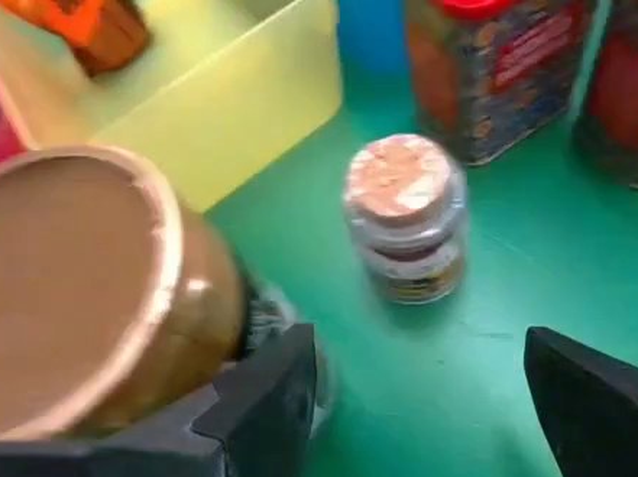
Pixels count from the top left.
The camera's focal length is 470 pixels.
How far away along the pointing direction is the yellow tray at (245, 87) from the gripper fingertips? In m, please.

0.091

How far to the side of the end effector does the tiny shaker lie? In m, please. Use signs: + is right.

-0.004

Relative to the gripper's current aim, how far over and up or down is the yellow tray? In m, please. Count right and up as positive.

(-0.061, 0.056)

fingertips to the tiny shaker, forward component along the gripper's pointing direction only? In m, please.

0.031

